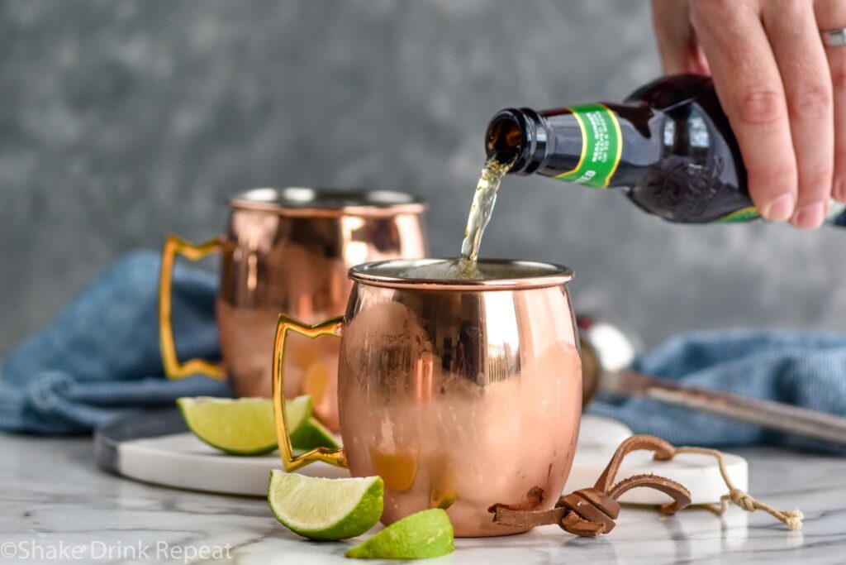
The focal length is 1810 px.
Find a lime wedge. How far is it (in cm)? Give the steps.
Pixel: (240, 422)
Edge pixels: (182, 417), (306, 422)
Apparent size = sqrt((306 - 182)^2 + (422 - 417)^2) = 124 px
Real size: about 5.1 cm
Depth = focal length * real size / apparent size = 1810 * 5.1 / 124 = 74.4 cm
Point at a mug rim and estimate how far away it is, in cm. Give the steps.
Pixel: (460, 284)
Edge pixels: (349, 275), (572, 276)
Apparent size = sqrt((572 - 349)^2 + (276 - 275)^2) = 223 px
Real size: about 7.9 cm
Depth = focal length * real size / apparent size = 1810 * 7.9 / 223 = 64.1 cm
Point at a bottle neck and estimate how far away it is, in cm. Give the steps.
Pixel: (577, 142)
Edge pixels: (486, 139), (660, 147)
Apparent size = sqrt((660 - 486)^2 + (147 - 139)^2) = 174 px
Real size: about 6.9 cm
Depth = focal length * real size / apparent size = 1810 * 6.9 / 174 = 71.8 cm
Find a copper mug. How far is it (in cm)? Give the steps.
Pixel: (451, 389)
Edge pixels: (273, 361), (580, 409)
Apparent size = sqrt((580 - 273)^2 + (409 - 361)^2) = 311 px
Real size: about 11.0 cm
Depth = focal length * real size / apparent size = 1810 * 11.0 / 311 = 64.0 cm
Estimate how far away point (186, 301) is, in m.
0.96
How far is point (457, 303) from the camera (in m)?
0.64
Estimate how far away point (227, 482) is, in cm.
73.4
